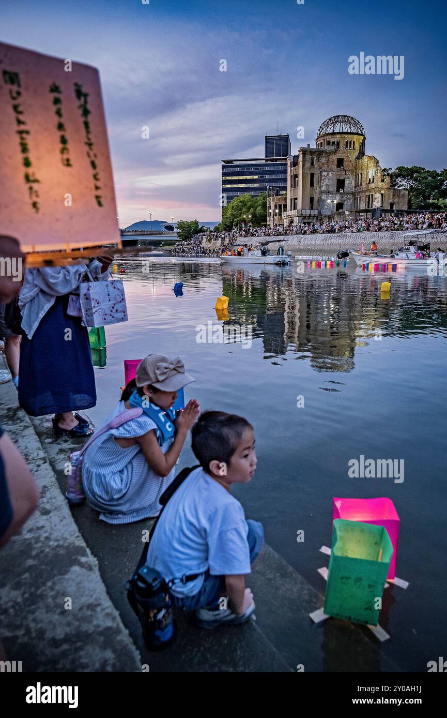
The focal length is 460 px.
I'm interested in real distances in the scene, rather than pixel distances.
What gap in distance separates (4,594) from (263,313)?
12.6 m

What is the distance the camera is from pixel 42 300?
3964 millimetres

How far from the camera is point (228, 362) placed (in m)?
8.34

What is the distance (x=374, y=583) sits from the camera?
7.93 feet

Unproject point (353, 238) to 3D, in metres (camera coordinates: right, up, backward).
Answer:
(14.57, 13.45, -51.30)

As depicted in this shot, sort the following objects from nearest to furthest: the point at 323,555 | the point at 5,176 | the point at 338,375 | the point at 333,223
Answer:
the point at 5,176, the point at 323,555, the point at 338,375, the point at 333,223

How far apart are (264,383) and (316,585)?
14.0 feet

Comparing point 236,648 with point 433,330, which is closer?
point 236,648

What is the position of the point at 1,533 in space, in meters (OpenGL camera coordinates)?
(-0.65, -0.51, -1.35)

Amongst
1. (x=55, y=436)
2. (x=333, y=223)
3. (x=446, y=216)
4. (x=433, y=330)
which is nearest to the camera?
(x=55, y=436)

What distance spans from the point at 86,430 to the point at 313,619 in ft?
8.86

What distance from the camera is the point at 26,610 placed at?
2134 millimetres

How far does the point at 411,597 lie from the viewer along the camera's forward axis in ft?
9.40

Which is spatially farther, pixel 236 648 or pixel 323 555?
pixel 323 555

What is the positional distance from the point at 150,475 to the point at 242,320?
10334 millimetres

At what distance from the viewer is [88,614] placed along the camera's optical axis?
211cm

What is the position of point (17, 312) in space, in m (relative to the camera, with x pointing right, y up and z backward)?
(-1.81, 0.41, -4.03)

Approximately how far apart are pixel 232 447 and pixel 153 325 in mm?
10297

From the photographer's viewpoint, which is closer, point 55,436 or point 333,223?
point 55,436

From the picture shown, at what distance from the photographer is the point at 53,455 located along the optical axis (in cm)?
400

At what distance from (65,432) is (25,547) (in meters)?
1.87

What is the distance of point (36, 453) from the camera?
12.0ft

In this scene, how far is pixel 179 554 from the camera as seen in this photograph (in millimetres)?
2227
